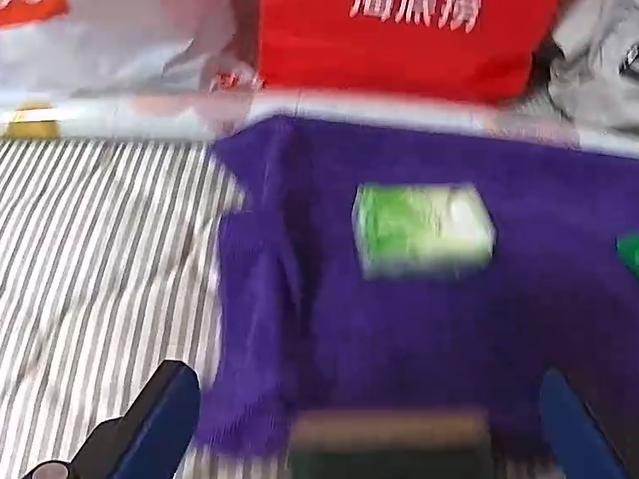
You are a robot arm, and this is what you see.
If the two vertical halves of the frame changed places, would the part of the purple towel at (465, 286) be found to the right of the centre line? no
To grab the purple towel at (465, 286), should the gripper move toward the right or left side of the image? right
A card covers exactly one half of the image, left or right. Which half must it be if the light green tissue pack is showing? left
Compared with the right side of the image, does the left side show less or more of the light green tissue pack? less
